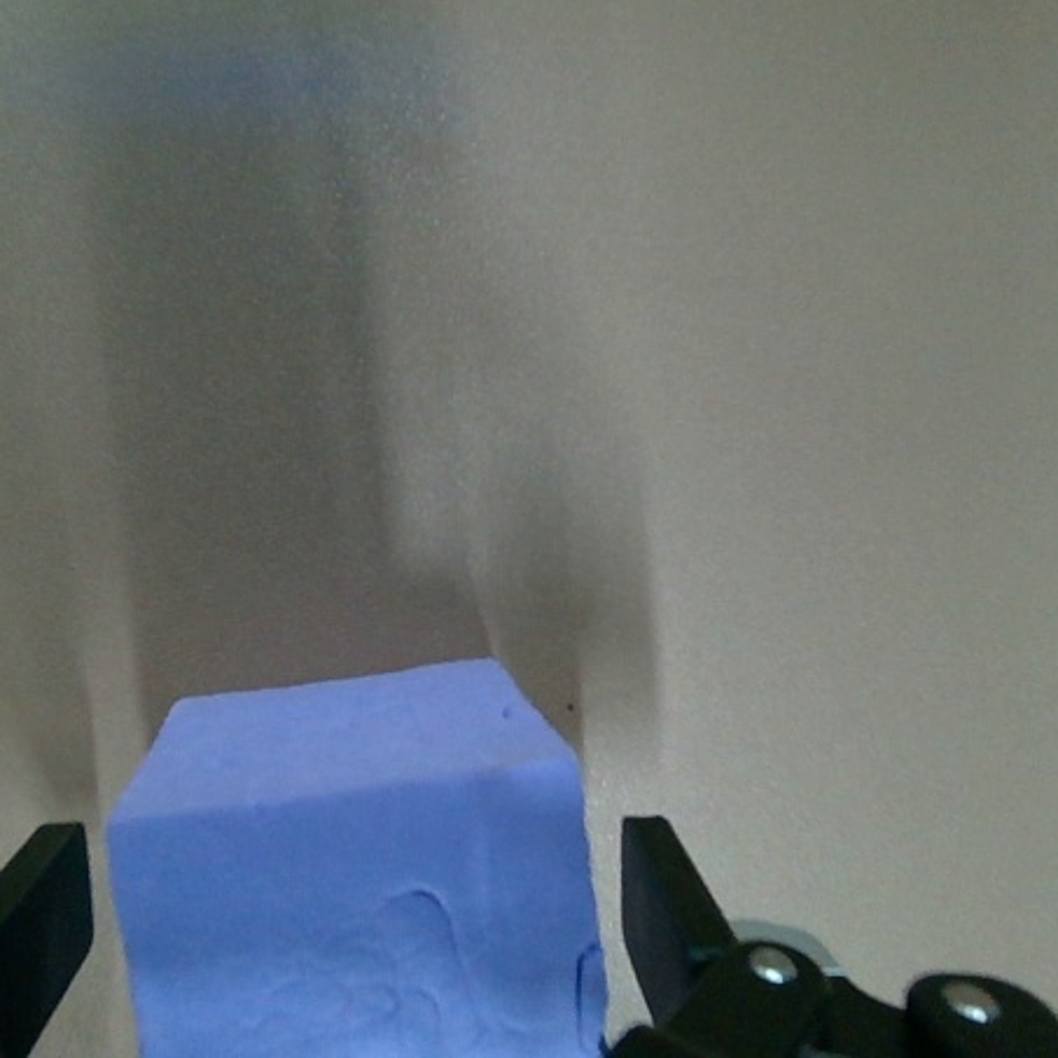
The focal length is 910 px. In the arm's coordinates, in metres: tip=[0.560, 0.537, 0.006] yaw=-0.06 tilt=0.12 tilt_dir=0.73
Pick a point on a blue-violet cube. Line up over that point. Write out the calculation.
Blue-violet cube: pixel (356, 872)
Where the gripper would land: (357, 830)
Gap right in the picture ~ -0.001 m
Gap up in the picture ~ 0.015 m, after correcting for the viewing angle (in raw pixels, the point is below the landing spot)
Picture right, in the arm's axes = (cos(yaw), sin(yaw)) = (cos(-0.06), sin(-0.06)) = (0.998, -0.060)
Picture up, in the arm's axes = (-sin(yaw), cos(yaw)) = (0.060, 0.998)
Move = gap right * picture right + gap up * picture up = -0.001 * (0.998, -0.060) + 0.015 * (0.060, 0.998) = (0.000, 0.015) m
New position = tip + move = (0.560, 0.537) + (0.000, 0.015) = (0.560, 0.552) m
Length of the move = sqrt(0.000**2 + 0.015**2) = 0.015 m
Already lined up (within 0.02 m)? 0.015 < 0.02, so yes
